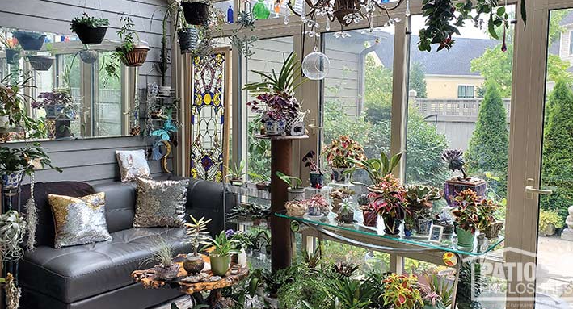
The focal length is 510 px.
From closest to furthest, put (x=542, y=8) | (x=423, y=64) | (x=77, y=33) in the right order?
1. (x=542, y=8)
2. (x=423, y=64)
3. (x=77, y=33)

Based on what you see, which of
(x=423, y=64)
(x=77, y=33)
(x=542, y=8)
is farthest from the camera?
(x=77, y=33)

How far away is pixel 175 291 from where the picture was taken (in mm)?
4073

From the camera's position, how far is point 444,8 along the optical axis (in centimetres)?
149

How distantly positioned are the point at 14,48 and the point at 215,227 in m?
2.17

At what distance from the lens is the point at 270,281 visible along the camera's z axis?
3.31 meters

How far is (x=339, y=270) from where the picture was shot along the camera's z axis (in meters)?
3.31

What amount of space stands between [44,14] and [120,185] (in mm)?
1534

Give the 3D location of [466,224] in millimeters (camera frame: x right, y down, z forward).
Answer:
(918, 358, 2594)

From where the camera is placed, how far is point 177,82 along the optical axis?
5035mm

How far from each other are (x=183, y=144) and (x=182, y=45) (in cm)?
104

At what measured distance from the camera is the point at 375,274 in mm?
3176

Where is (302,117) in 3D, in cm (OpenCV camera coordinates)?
(11, -25, 338)

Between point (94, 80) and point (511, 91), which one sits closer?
point (511, 91)

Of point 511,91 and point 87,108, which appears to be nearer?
point 511,91

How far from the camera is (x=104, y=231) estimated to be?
3.99m

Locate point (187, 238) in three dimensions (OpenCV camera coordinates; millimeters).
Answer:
(-821, 694, 4183)

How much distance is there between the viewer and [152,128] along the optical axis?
4897 millimetres

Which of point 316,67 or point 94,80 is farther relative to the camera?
point 94,80

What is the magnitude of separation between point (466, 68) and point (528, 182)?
820 millimetres

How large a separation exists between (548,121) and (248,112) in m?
2.50

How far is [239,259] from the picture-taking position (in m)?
3.36

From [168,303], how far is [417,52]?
2679 mm
